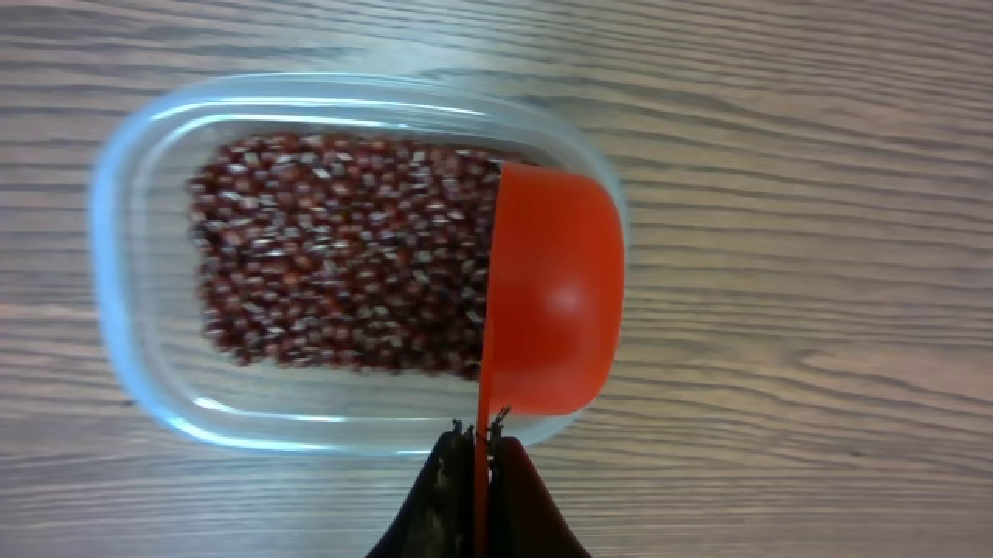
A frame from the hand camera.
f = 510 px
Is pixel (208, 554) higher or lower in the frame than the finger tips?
lower
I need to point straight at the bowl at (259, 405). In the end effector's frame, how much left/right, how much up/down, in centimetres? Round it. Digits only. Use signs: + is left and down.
11, 8
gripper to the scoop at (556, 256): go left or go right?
right
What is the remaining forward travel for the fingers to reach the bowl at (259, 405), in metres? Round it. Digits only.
0.12
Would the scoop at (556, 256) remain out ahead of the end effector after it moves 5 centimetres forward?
no
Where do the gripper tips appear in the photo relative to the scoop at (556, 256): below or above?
below
